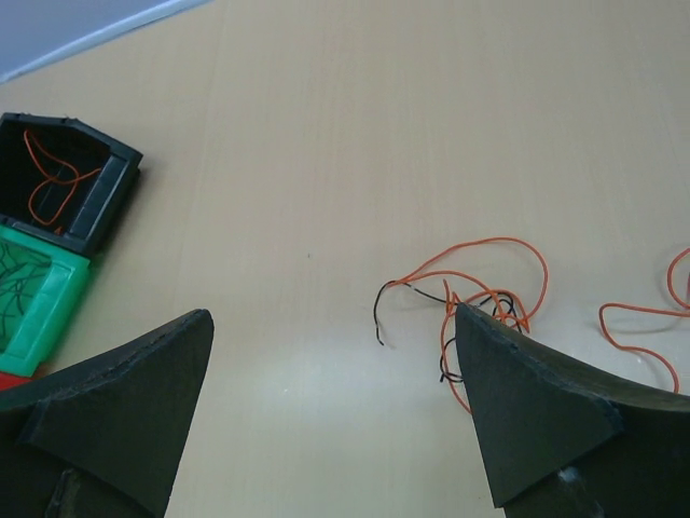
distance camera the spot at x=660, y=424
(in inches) 2.0
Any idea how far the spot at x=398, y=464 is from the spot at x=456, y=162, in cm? 22.5
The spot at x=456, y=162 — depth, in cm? 33.5
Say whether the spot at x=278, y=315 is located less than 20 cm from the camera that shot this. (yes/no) no
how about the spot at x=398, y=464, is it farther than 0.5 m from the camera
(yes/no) no
